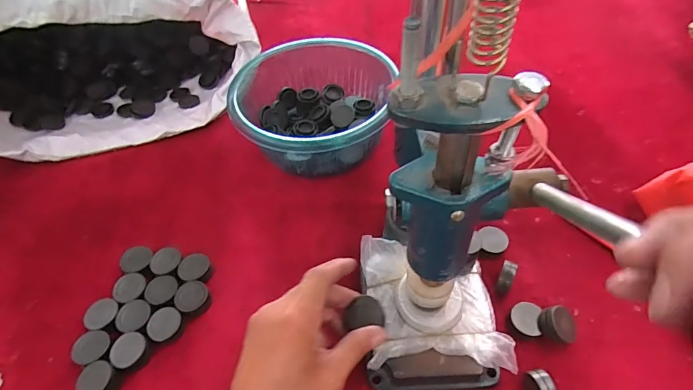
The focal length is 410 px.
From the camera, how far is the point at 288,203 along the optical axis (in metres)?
0.495

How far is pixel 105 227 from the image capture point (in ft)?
1.582

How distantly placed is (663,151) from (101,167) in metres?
0.747

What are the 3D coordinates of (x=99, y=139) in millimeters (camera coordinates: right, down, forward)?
(-347, -78, 572)

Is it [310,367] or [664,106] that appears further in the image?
[664,106]

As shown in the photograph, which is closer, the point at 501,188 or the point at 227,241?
the point at 501,188

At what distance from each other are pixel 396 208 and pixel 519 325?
0.197m

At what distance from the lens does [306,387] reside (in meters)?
0.278

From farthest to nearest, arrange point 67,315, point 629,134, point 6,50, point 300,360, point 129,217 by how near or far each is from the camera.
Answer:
1. point 6,50
2. point 629,134
3. point 129,217
4. point 67,315
5. point 300,360

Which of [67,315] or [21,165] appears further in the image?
[21,165]

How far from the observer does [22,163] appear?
22.04 inches

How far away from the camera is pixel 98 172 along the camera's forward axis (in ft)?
1.838

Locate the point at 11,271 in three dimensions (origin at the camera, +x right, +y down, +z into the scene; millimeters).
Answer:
(-378, 86, 460)

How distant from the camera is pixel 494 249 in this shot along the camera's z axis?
1.401 ft

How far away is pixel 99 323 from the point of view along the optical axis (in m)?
0.401

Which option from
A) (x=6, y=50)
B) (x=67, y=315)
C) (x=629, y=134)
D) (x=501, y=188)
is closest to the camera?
(x=501, y=188)

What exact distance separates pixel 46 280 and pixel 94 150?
0.655 ft

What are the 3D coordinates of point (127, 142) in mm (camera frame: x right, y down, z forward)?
(-308, -74, 574)

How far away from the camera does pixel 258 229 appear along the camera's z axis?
18.69 inches

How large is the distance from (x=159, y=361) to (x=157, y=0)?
437mm

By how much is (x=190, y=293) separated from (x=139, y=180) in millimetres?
212

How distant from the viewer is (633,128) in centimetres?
55.6

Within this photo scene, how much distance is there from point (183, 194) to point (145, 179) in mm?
68
